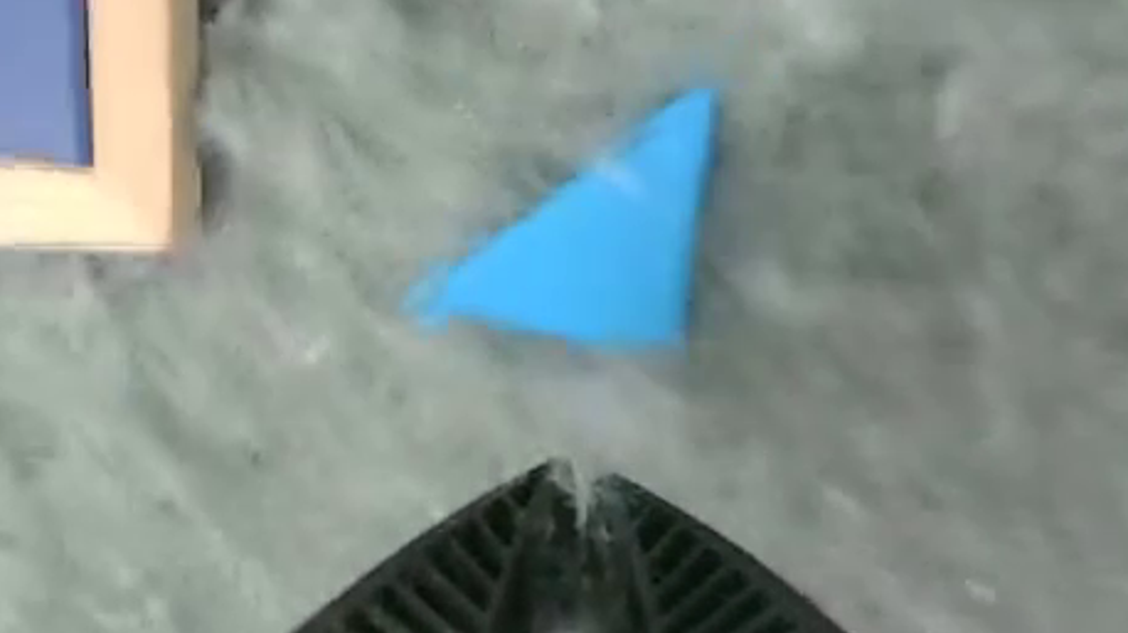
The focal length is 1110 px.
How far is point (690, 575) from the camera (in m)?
0.114
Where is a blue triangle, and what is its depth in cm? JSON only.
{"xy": [592, 269], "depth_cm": 14.4}
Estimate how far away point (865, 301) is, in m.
0.148
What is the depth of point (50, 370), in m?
0.149
